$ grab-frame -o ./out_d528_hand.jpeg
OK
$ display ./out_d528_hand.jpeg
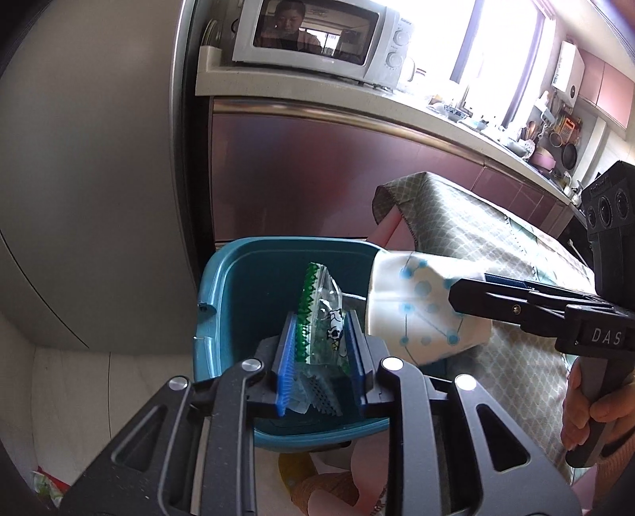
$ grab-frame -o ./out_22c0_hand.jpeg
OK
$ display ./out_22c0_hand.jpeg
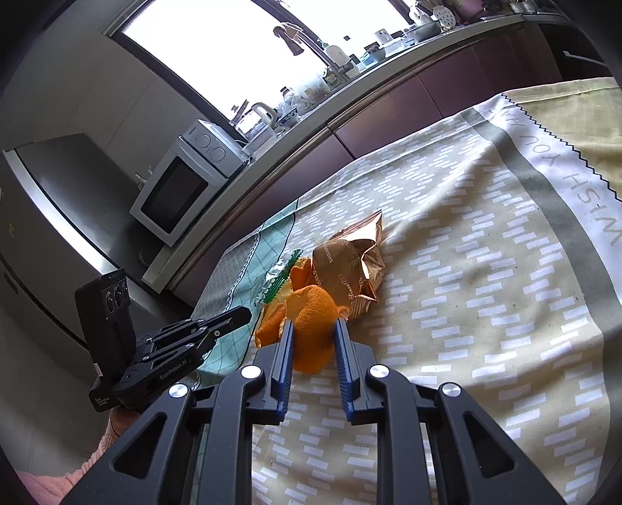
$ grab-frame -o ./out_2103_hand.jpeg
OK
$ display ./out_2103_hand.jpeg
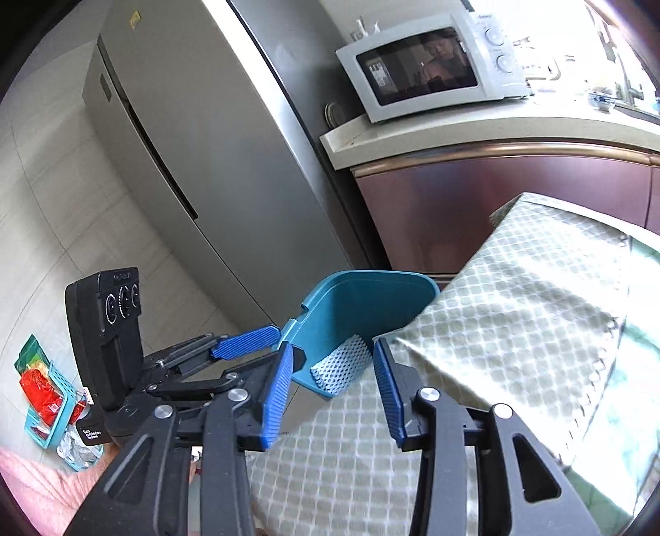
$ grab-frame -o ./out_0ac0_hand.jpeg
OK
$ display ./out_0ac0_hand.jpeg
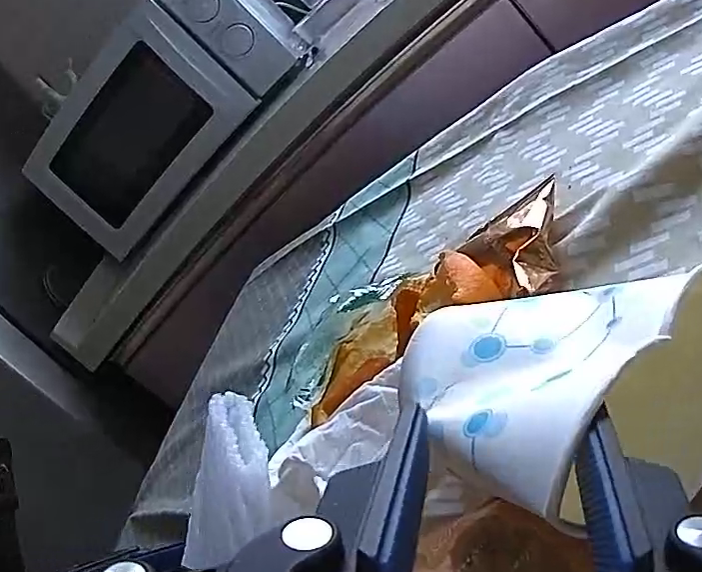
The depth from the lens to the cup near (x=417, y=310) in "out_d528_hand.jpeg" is 13 cm.
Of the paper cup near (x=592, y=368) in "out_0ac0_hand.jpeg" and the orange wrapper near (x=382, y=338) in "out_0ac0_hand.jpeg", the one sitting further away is the orange wrapper.
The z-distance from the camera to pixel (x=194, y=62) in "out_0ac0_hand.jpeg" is 82 cm.
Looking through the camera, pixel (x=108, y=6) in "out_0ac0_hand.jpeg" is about 113 cm away.
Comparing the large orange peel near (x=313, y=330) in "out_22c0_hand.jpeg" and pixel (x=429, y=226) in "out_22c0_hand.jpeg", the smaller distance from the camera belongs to the large orange peel near (x=313, y=330) in "out_22c0_hand.jpeg".
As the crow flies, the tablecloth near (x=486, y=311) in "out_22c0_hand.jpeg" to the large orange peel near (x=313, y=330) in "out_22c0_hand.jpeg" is 9 cm.
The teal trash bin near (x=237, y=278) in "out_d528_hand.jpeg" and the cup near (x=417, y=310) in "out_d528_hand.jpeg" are 17 cm apart.
